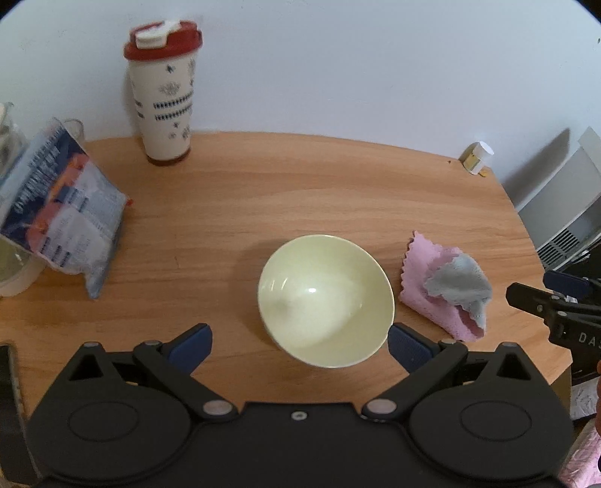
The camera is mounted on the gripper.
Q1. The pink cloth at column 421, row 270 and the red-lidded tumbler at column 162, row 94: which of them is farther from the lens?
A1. The pink cloth

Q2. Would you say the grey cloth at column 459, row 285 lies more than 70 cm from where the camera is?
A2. No

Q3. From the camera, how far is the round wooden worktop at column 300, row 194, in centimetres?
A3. 36.2 cm

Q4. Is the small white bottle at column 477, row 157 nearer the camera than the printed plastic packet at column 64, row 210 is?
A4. No

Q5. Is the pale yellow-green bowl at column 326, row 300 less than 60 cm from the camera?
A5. Yes

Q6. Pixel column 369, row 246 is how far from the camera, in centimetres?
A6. 34.5 cm

